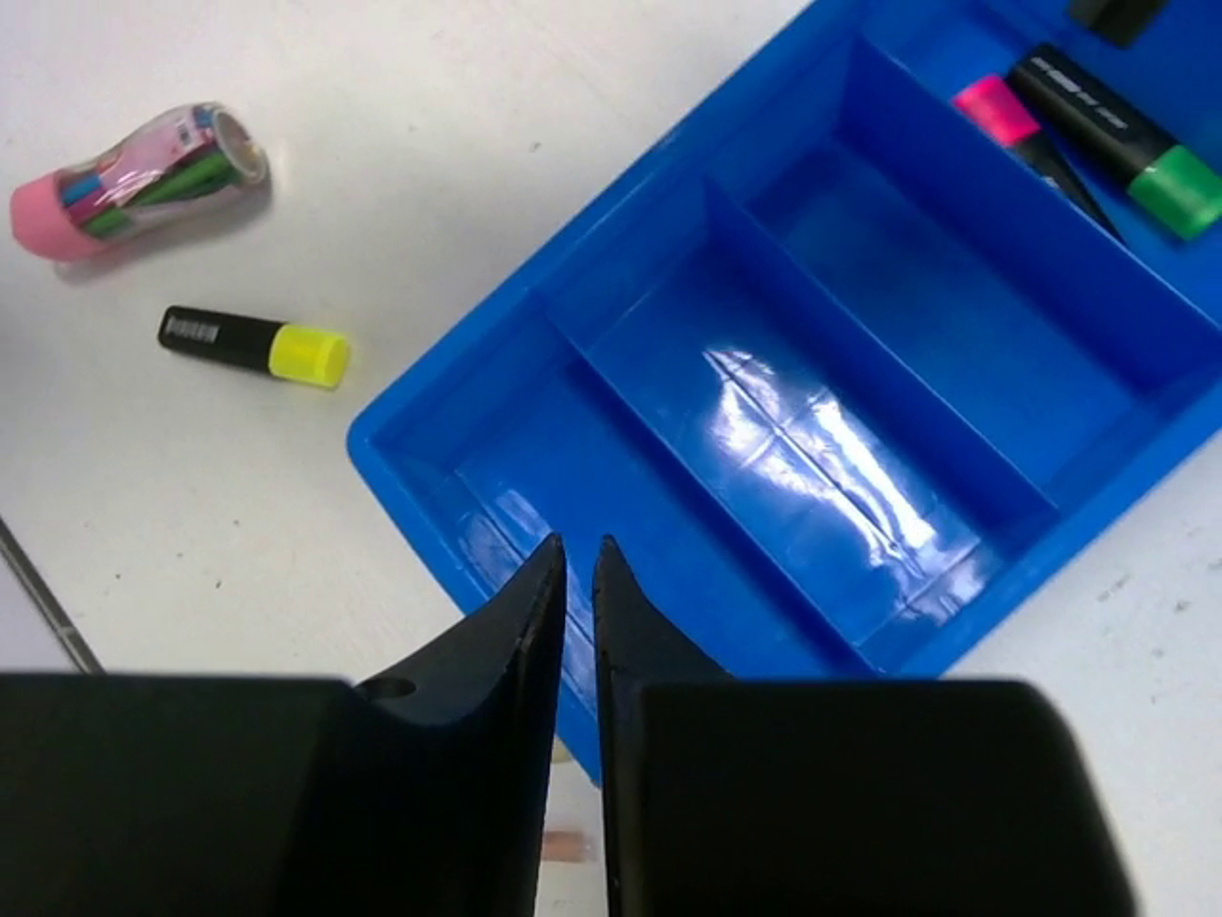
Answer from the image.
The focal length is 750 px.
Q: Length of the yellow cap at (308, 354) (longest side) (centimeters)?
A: Probably 3.7 cm.
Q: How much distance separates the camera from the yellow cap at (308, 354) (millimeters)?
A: Depth: 364 mm.
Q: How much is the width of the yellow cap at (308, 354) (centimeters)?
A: 2.5 cm
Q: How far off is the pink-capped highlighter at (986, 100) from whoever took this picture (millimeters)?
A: It's roughly 318 mm from the lens.
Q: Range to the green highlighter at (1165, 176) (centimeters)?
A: It's roughly 30.0 cm from the lens.
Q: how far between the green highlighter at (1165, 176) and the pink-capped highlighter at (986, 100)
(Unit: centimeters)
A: Close to 7.7 cm.
